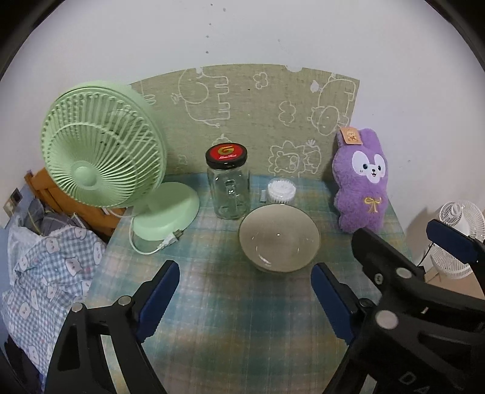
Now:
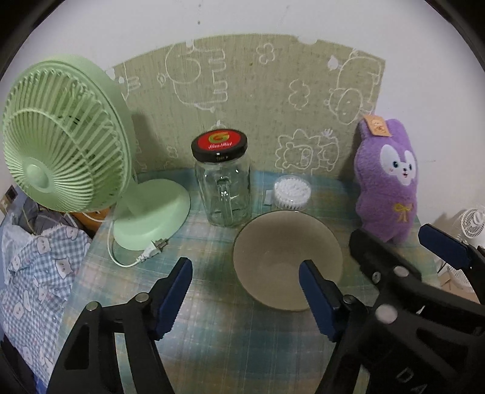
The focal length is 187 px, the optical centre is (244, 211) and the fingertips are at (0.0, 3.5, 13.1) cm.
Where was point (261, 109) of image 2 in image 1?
[257, 125]
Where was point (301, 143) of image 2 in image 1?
[289, 151]
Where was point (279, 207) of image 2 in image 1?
[272, 202]
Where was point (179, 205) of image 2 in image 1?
[191, 202]
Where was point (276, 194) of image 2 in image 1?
[269, 192]
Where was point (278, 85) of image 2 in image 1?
[270, 106]
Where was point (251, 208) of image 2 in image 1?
[250, 204]
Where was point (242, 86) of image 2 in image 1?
[241, 107]
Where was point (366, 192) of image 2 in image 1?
[341, 189]
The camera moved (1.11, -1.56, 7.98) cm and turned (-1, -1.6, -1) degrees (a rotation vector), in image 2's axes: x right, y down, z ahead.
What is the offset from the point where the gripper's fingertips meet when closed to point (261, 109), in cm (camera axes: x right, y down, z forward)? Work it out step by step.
In image 1: (257, 125)
Lens distortion: too large to triangulate
Depth ≈ 27.8 cm
Right of the camera ≈ 2.7 cm
Down from the camera ≈ -17.0 cm
From the fingertips = (right, down, depth) - fingertips = (2.7, -17.0, 27.8) - (0.0, 3.5, 13.1) = (2.7, -20.5, 14.7) cm
Between the fingers? no
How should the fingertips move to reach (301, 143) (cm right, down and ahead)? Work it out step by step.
In image 1: (289, 151)
Lens distortion: small
Corrected for the turn = (289, 151) rotated by (1, 1.6, 1) degrees = (296, 148)
Parallax in x = 296 - 301 = -5 px, too small to triangulate
Depth ≈ 31.5 cm
Right of the camera ≈ 10.3 cm
Down from the camera ≈ -12.4 cm
From the fingertips = (right, down, depth) - fingertips = (10.3, -12.4, 31.5) - (0.0, 3.5, 13.1) = (10.3, -15.9, 18.4) cm
Between the fingers? no
